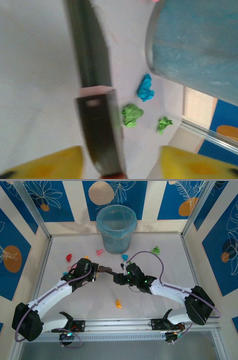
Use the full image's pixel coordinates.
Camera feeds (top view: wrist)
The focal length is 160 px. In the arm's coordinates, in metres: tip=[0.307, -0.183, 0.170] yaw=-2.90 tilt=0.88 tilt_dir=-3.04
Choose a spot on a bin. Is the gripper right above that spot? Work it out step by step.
Bin: pixel (198, 44)
Spot straight below the gripper: (19, 82)
Offset right in the image ≈ 0.241 m
Offset up in the image ≈ 0.013 m
Image right, in the arm's axes = (cos(yaw), sin(yaw)) = (cos(-2.90), sin(-2.90)) = (-0.971, -0.239)
Image up, in the arm's axes = (-sin(yaw), cos(yaw)) = (0.239, -0.971)
Move = offset right × image right + offset up × image up = 0.241 × (-0.971, -0.239) + 0.013 × (0.239, -0.971) = (-0.231, -0.070) m
Goal = tip + move = (0.307, -0.183) + (-0.231, -0.070) = (0.076, -0.253) m
Distance to move = √((-0.231)² + (-0.070)²) = 0.241 m
Lined up (within 0.02 m)? 0.241 ≥ 0.02, so no
